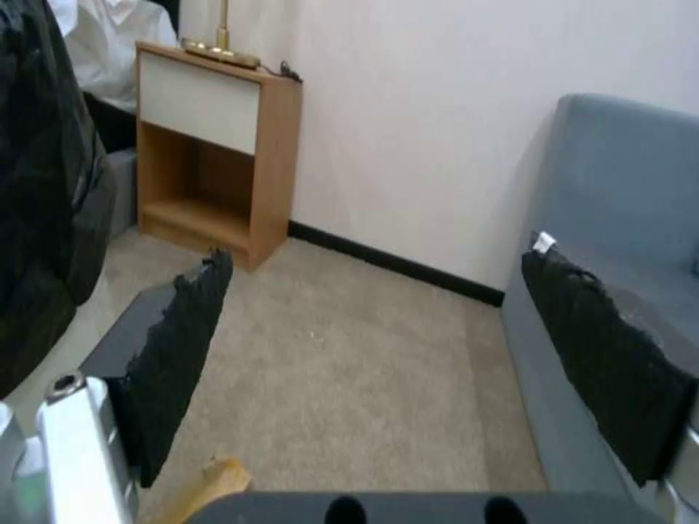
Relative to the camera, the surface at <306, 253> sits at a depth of one thousand two hundred eighty millimetres.
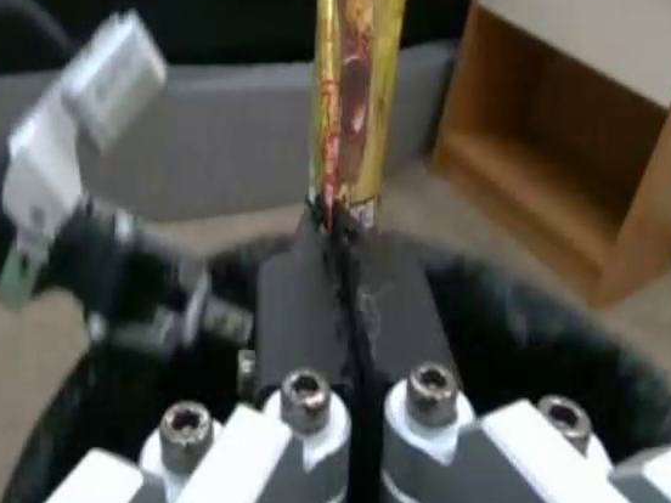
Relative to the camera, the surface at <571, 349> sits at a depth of two hundred forty-eight millimetres.
